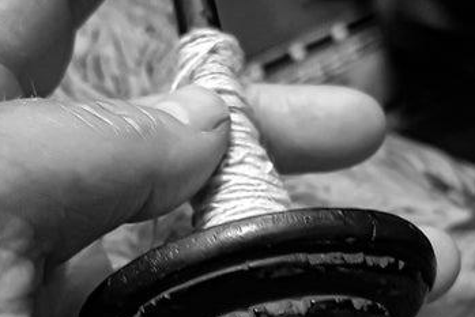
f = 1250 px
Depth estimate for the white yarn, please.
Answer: 0.248 meters
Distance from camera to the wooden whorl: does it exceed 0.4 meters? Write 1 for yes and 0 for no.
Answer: 0
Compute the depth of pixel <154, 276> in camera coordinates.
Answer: 0.199 meters
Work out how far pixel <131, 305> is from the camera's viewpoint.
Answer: 0.203 meters
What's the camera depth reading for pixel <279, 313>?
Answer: 0.205 meters
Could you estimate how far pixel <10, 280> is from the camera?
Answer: 0.205 meters
